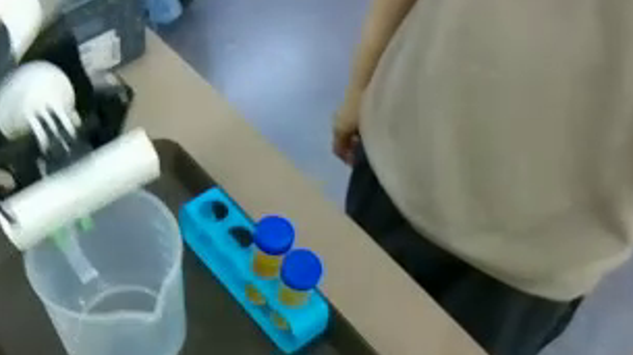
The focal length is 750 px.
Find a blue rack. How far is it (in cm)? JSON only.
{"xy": [218, 229], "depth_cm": 69.2}
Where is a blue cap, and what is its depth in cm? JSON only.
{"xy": [274, 235], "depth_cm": 62.1}
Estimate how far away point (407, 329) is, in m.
0.70
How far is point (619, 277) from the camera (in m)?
1.74
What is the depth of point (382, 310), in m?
0.71
